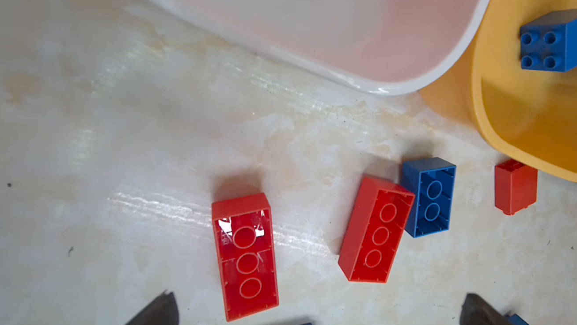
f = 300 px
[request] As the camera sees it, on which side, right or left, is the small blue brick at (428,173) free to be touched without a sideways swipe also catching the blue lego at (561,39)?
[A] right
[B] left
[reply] B
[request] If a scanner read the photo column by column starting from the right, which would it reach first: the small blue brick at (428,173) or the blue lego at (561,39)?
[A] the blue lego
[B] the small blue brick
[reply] A
